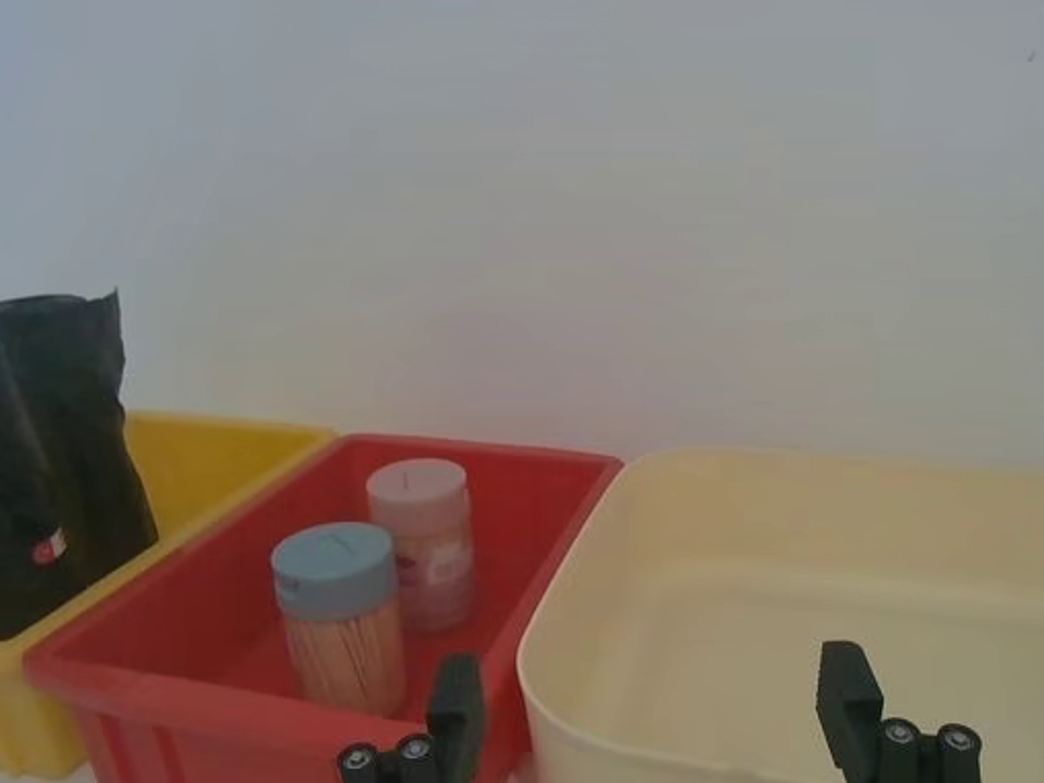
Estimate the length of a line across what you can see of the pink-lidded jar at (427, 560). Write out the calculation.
Physical size ≈ 8.8 cm
Endpoints: (412, 461), (438, 630)
Size in the image = √((438 − 412)² + (630 − 461)²) = 171 px
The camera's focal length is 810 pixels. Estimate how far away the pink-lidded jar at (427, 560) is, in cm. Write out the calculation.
Depth = focal length × physical size / size in the image = 810 × 8.8 / 171 = 41.7 cm
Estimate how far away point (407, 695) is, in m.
0.378
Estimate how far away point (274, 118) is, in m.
0.499
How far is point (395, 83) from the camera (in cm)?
47.6
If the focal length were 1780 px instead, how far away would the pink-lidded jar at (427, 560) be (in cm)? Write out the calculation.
Depth = focal length × physical size / size in the image = 1780 × 8.8 / 171 = 91.6 cm
